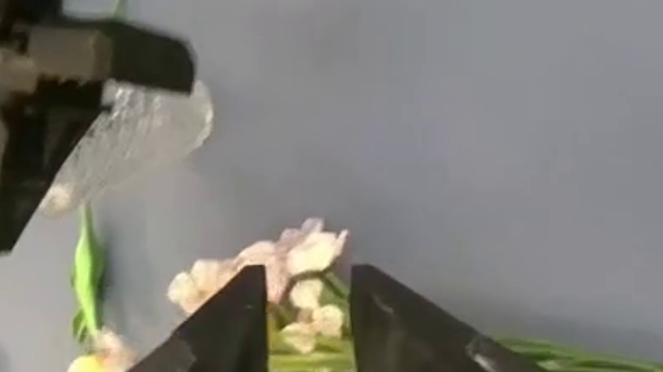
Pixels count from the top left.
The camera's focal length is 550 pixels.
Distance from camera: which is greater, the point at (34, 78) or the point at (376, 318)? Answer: the point at (34, 78)
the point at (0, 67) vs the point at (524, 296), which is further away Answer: the point at (524, 296)
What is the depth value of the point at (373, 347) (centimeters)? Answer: 9.1 cm
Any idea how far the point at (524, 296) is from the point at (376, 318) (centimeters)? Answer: 17.5 cm
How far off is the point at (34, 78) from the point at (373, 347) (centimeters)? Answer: 15.8 cm
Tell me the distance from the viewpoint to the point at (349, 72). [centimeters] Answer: 29.6 cm
